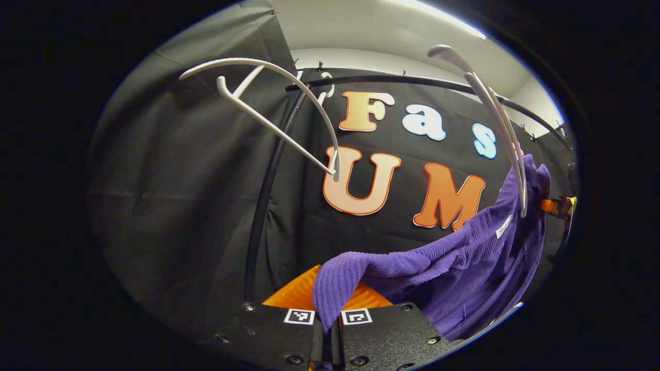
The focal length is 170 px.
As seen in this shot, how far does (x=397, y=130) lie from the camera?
2.225 ft

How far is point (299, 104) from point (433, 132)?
68.5cm

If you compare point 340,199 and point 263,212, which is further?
point 340,199

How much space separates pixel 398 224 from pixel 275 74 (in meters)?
1.017

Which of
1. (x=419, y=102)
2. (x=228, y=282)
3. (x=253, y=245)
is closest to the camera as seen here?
(x=253, y=245)

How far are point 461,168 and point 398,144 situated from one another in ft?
1.126

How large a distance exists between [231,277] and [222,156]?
60.2 cm

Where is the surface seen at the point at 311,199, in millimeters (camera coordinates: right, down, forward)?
(-79, 52, 743)

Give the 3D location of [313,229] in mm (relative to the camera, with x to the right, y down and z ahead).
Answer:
(-70, 211, 730)

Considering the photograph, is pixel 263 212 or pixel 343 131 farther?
pixel 343 131

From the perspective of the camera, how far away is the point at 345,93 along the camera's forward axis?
0.748 metres

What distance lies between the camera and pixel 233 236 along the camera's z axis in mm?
594

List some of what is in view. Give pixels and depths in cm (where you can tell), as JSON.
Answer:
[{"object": "purple ribbed garment", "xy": [454, 257]}, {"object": "white hanger", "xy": [502, 118]}, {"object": "black rail", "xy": [412, 79], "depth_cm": 18.7}]

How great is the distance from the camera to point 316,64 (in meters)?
0.849

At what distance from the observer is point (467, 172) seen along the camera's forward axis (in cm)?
57.4

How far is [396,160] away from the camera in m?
0.660

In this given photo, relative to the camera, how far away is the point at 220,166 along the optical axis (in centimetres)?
48.8

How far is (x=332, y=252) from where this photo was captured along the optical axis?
0.696m
